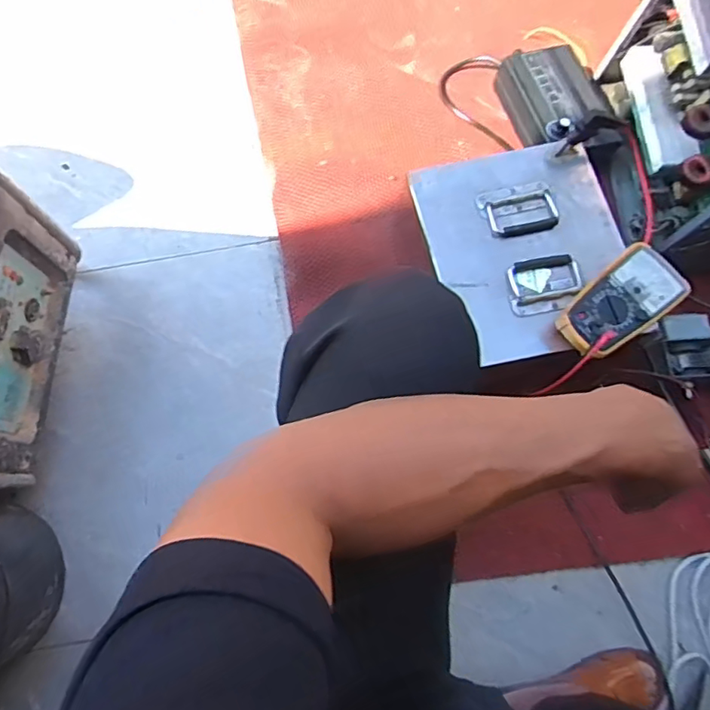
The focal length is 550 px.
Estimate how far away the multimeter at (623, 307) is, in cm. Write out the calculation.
Opposite edges: (573, 348), (668, 261)
Real size ≈ 17.3 cm
Size in pixels = sqrt((668 - 573)^2 + (348 - 261)^2) = 129 px
Depth = focal length * real size / size in pixels = 550 * 17.3 / 129 = 73.8 cm
